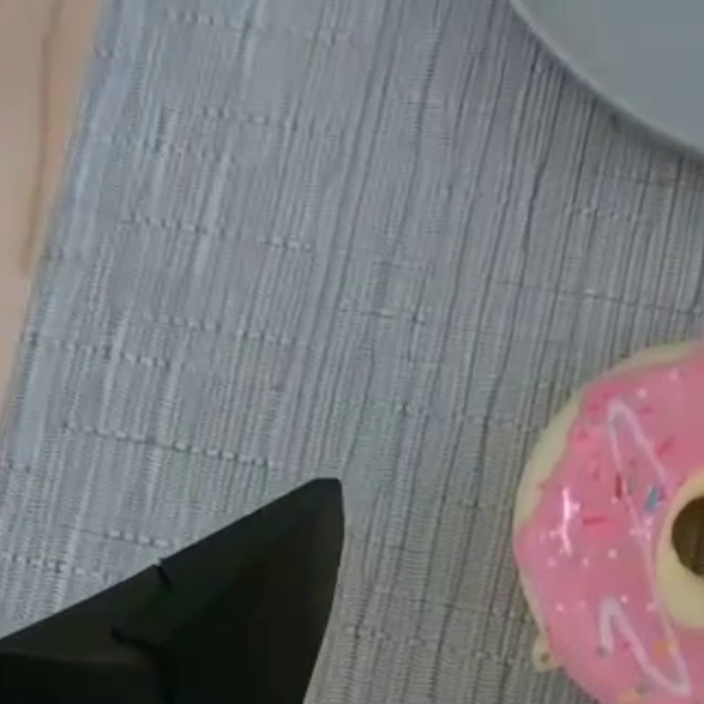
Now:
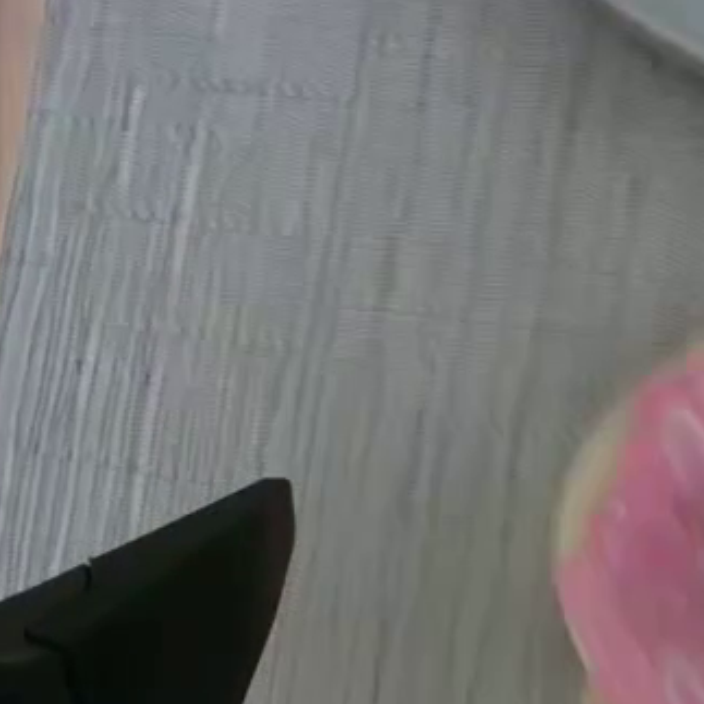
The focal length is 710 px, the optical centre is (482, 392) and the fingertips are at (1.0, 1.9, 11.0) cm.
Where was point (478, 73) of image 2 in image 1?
[464, 120]
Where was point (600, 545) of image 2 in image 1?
[550, 516]
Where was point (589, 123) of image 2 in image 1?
[557, 167]
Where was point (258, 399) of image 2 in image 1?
[265, 386]
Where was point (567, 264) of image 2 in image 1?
[533, 283]
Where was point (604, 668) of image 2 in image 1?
[551, 616]
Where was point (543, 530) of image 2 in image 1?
[506, 507]
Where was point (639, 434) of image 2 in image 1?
[588, 426]
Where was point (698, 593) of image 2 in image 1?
[630, 557]
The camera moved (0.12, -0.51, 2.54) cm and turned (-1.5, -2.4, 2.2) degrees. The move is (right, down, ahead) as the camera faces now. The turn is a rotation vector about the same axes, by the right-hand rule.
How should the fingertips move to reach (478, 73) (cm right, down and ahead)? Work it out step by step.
Match in image 1: (464, 120)
Lens distortion: small
With the camera's turn undone = (464, 120) rotated by (1.5, 2.4, -2.2) degrees = (483, 99)
Disparity in y = 99 − 73 = 26 px
Pixels from centre = 99 − 392 = -293 px
Depth = (focal length × move down − pixels from centre × move ahead) / disparity = (710 × (-0.51) − (-293) × 2.54) / 26 = (-362.1 − (-744.22)) / 26 = 382.12 / 26 = 14.7 cm
Right of the camera = (x − centre x) × depth / focal length = (478 − 482) × 14.7 / 710 = -0.1 cm
Down from the camera = (y − centre y) × depth / focal length = (73 − 392) × 14.7 / 710 = -6.6 cm
From the fingertips = (right, down, depth) − fingertips = (-0.1, -6.6, 14.7) − (1.0, 1.9, 11.0) = (-1.1, -8.5, 3.7) cm
If I closed now, would that point be between the fingertips? no
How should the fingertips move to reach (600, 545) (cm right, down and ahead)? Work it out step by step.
Match in image 1: (550, 516)
Lens distortion: small
With the camera's turn undone = (550, 516) rotated by (1.5, 2.4, -2.2) degrees = (584, 494)
Disparity in y = 494 − 545 = -51 px
Pixels from centre = 494 − 392 = 102 px
Depth = (focal length × move down − pixels from centre × move ahead) / disparity = (710 × (-0.51) − 102 × 2.54) / (-51) = (-362.1 − 259.08) / (-51) = -621.18 / (-51) = 12.2 cm
Right of the camera = (x − centre x) × depth / focal length = (600 − 482) × 12.2 / 710 = 2.0 cm
Down from the camera = (y − centre y) × depth / focal length = (545 − 392) × 12.2 / 710 = 2.6 cm
From the fingertips = (right, down, depth) − fingertips = (2.0, 2.6, 12.2) − (1.0, 1.9, 11.0) = (1.0, 0.7, 1.2) cm
If I closed now, would that point be between the fingertips? maybe
